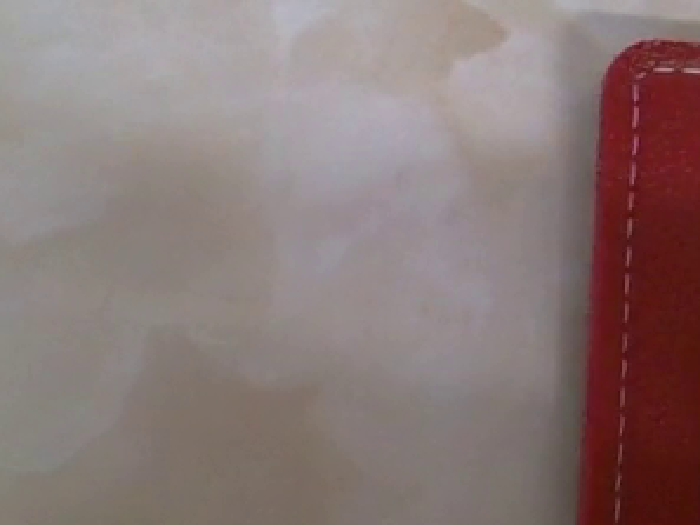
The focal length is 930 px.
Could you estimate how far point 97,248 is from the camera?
0.107 metres

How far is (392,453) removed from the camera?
4.08 inches

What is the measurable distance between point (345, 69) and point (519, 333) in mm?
36

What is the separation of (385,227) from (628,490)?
0.128ft

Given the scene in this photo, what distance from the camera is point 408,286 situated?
4.13 inches

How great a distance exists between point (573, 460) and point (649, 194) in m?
0.030

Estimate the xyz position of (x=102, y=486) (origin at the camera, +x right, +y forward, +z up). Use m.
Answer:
(-0.028, 0.105, -0.025)

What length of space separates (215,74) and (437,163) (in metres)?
0.027

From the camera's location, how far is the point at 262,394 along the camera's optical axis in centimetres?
10.5

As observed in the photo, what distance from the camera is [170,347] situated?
0.106 m

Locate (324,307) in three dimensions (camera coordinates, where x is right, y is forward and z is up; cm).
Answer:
(-0.3, 10.5, -0.5)

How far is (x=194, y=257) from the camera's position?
10.6 cm

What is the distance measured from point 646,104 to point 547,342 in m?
0.028

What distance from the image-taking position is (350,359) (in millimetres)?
105

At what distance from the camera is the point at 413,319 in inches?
4.12

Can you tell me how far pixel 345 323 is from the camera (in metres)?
0.105

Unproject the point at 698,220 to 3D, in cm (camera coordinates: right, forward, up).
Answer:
(3.7, 9.8, 0.4)
